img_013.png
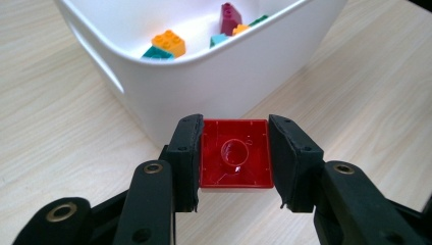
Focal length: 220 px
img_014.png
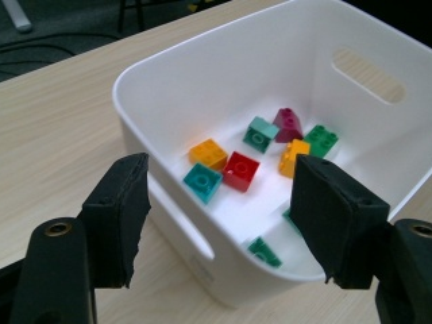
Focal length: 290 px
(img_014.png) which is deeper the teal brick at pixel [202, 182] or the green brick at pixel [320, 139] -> green brick
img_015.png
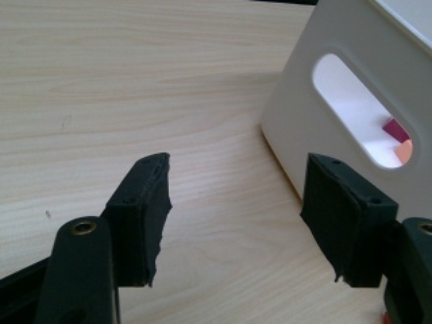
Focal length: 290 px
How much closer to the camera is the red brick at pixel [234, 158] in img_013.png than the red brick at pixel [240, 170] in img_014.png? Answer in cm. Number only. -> 23
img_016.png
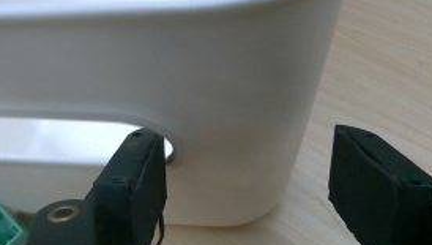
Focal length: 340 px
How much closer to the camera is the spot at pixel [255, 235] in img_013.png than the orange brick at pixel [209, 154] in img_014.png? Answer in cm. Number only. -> 12
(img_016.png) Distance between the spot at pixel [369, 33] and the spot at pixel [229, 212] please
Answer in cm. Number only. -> 18
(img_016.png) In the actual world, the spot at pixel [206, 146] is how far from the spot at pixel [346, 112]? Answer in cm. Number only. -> 15
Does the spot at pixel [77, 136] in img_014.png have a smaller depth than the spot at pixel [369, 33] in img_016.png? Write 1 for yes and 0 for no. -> 0
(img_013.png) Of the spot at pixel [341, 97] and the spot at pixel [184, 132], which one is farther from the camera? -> spot at pixel [341, 97]
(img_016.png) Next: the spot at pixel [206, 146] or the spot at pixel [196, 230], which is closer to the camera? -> spot at pixel [206, 146]
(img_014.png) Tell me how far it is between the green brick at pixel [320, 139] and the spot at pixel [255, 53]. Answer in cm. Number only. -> 13
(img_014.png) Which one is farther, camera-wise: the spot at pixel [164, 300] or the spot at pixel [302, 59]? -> spot at pixel [302, 59]
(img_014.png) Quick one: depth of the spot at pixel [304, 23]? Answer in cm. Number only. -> 32
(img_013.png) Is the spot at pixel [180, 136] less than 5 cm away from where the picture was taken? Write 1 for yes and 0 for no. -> 0
